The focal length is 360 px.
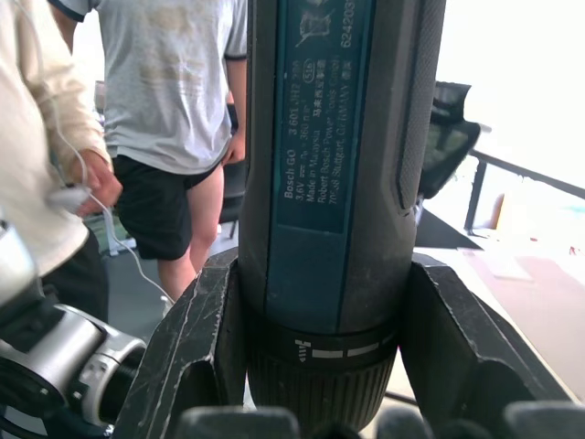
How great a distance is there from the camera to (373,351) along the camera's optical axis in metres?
0.08

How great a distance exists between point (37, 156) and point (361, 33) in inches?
26.99

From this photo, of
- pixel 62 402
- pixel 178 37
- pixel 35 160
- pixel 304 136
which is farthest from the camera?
pixel 178 37

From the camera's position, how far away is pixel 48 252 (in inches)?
24.79

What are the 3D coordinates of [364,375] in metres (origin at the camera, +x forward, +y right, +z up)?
(0.078, 0.015, -0.034)

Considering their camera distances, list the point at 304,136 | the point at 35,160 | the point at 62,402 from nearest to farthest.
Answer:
the point at 304,136 < the point at 62,402 < the point at 35,160

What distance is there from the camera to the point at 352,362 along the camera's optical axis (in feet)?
0.25

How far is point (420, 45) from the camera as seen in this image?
5.9cm

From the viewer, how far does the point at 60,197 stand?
1.979 ft

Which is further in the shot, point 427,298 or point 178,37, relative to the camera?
point 178,37

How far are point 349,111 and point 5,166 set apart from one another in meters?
0.66

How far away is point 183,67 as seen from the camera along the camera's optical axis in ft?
2.89

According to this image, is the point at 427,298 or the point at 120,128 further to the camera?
the point at 120,128

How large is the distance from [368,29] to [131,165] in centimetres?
97.4

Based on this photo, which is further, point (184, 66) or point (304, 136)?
point (184, 66)

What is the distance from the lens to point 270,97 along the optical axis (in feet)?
0.20

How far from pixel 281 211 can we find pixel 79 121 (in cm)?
70.8

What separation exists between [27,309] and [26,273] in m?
0.03

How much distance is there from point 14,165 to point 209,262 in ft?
2.06

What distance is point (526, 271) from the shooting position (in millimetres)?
597

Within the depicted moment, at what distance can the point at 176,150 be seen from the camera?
94.9cm

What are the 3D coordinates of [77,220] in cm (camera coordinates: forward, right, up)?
(68.5, -41.8, -0.7)

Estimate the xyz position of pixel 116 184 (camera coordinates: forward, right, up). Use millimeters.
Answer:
(634, -316, 59)
